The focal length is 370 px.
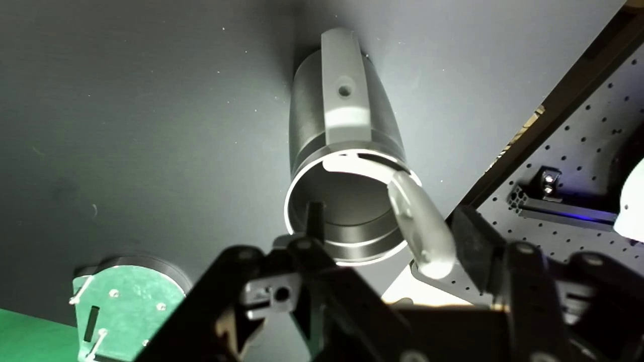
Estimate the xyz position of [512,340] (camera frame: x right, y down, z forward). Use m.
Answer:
(0.039, 0.032, 0.076)

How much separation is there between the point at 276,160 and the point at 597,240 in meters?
0.478

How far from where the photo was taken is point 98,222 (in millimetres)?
504

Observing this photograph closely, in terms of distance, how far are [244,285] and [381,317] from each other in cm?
4.0

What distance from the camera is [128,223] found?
1.662 feet

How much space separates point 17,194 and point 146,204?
0.160 metres

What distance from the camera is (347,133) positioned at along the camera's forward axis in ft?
0.656

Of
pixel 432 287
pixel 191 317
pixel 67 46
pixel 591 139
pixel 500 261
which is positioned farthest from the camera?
pixel 432 287

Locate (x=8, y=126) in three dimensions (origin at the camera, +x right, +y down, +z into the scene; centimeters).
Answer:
(-36.5, -6.5, 42.8)

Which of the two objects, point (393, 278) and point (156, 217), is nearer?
point (156, 217)

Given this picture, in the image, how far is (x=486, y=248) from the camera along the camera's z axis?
0.435 ft

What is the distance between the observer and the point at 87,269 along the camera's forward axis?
0.547m

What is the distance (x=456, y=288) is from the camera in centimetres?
59.1

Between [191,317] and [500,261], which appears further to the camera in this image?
[500,261]

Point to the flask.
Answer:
(308, 110)

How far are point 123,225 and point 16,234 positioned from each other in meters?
0.150

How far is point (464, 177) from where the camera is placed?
1.566 feet

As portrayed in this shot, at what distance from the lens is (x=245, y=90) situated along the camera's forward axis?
0.411m
